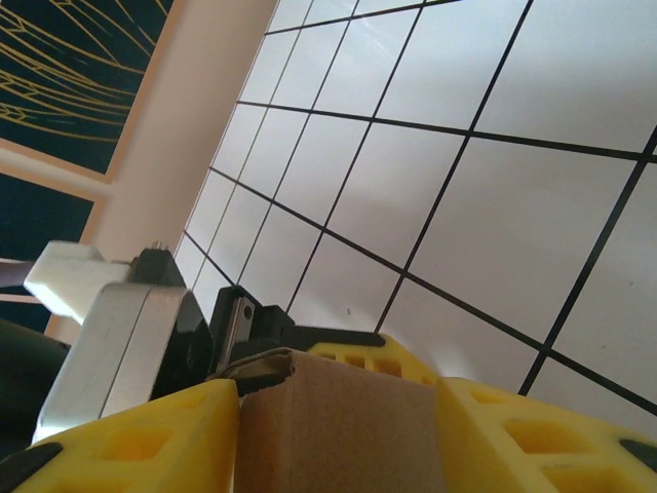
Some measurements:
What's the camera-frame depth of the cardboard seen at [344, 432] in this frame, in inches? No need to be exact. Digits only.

3

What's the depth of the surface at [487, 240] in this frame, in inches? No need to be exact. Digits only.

9

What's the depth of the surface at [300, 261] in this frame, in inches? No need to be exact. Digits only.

14

